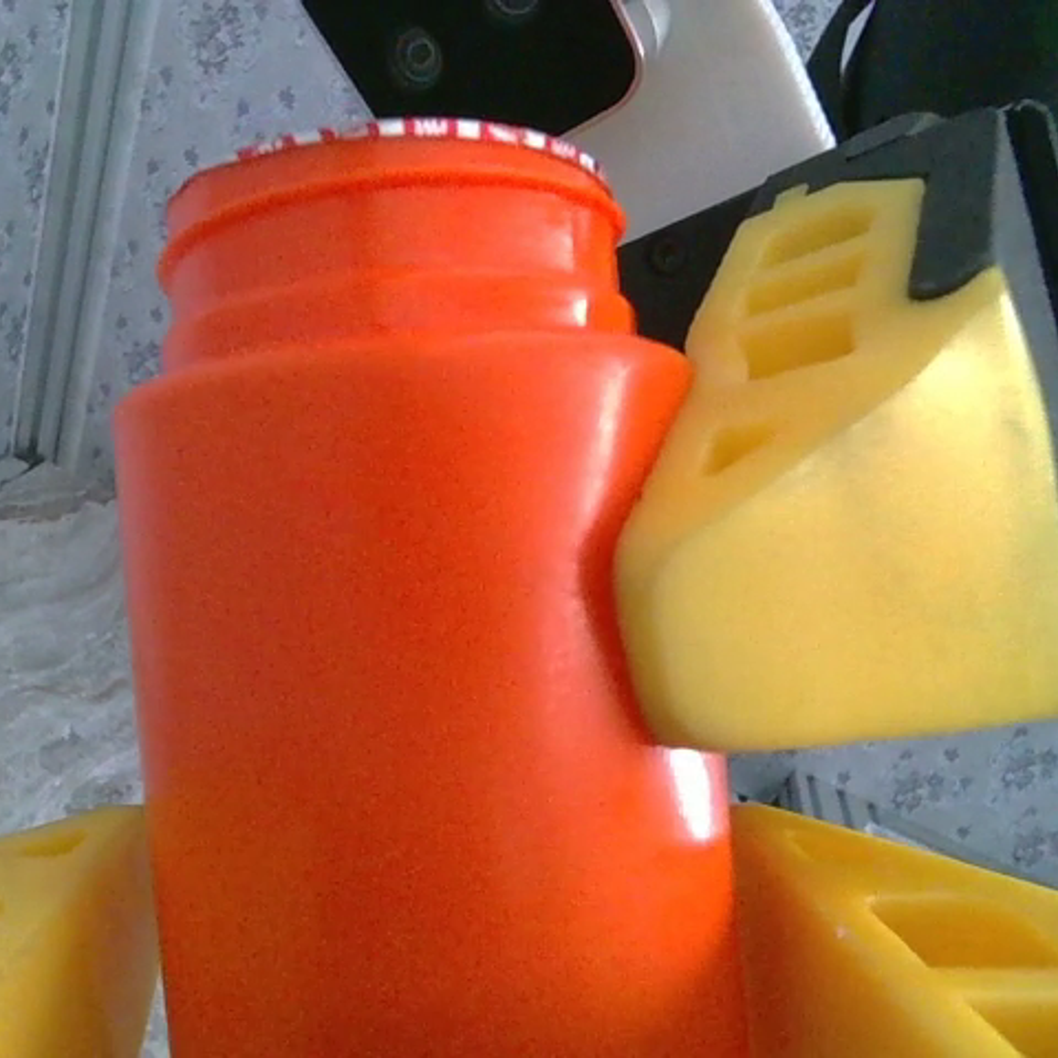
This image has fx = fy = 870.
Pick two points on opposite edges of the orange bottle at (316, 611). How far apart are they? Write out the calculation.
True size ≈ 3.8 cm
Opposite edges: (132, 628), (611, 586)
Size in pixels = √((611 − 132)² + (628 − 586)²) = 481 px
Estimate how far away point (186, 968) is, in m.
0.069
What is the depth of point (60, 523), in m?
0.674
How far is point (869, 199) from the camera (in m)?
0.084
